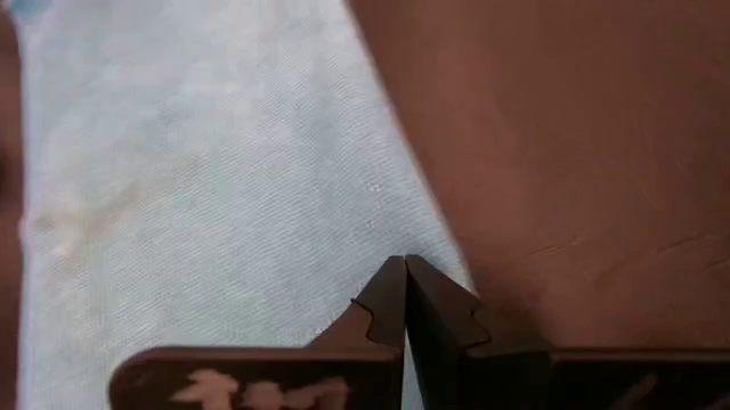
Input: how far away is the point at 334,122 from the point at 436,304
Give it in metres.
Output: Approx. 0.091 m
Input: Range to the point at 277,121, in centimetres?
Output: Approx. 15.1 cm
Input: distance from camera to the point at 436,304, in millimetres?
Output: Approx. 73 mm
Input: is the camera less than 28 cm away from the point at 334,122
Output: Yep
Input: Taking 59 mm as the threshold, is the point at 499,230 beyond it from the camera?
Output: Yep
